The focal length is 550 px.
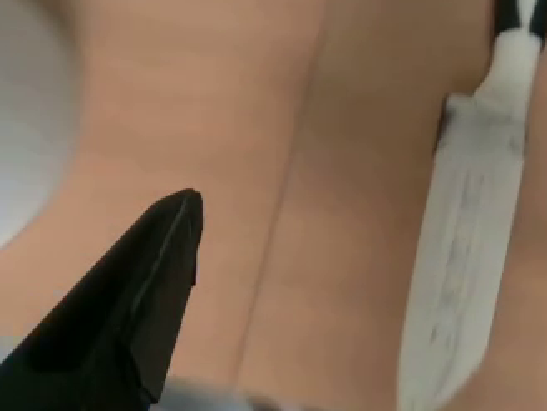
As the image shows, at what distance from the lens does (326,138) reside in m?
0.28

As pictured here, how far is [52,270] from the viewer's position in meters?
0.30

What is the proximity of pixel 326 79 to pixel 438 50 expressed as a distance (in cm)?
6.1

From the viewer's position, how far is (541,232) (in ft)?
0.82

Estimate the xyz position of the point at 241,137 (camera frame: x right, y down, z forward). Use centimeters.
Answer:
(-1.5, -3.6, 29.4)

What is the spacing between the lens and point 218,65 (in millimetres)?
306

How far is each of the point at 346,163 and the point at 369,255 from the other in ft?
0.16

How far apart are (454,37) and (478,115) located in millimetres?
54

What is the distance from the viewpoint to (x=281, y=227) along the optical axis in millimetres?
279

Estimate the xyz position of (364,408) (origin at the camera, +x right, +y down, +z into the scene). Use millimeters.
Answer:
(43, 97, 253)

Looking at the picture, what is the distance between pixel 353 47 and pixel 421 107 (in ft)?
0.16

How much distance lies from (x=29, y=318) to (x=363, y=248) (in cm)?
17.0

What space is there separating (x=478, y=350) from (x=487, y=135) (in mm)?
102

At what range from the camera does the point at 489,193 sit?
24.7 centimetres

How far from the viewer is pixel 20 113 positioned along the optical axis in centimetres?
27.2

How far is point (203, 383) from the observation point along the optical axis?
10.66 inches

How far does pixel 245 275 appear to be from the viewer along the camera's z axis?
0.28 m

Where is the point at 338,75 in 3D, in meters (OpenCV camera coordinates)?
(0.035, -0.069, 0.291)
